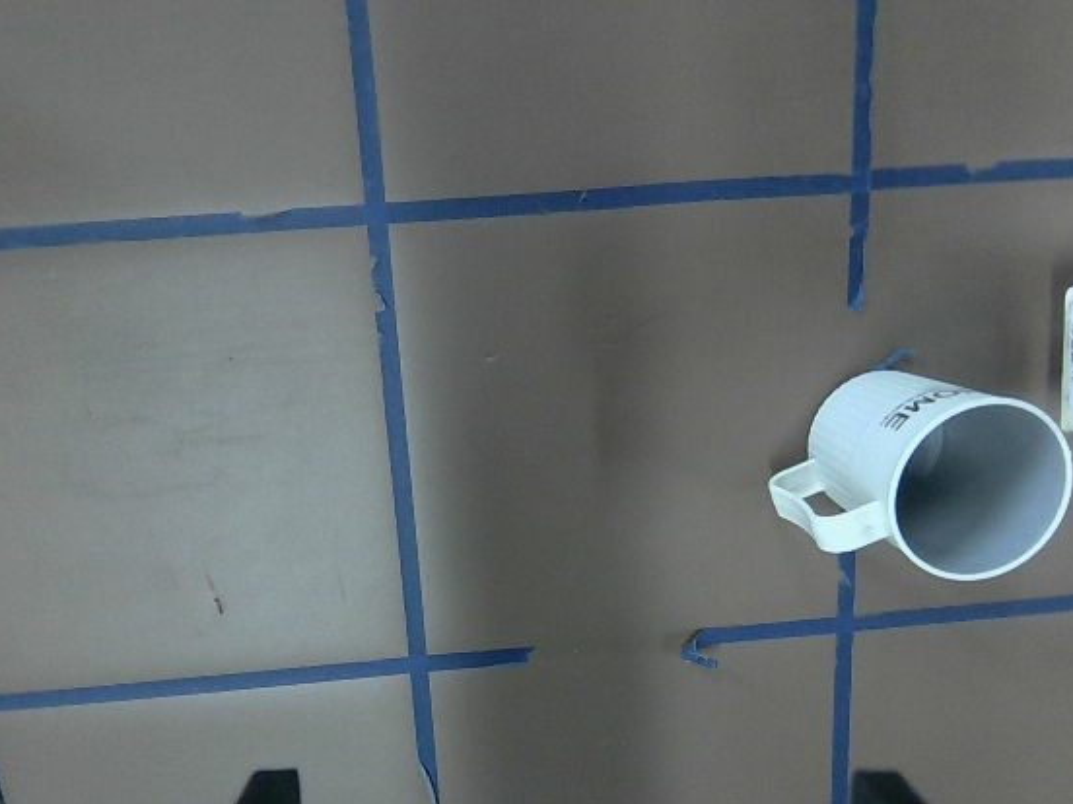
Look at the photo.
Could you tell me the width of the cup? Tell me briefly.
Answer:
Somewhere near 82mm.
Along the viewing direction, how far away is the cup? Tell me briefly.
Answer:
Maybe 456mm.
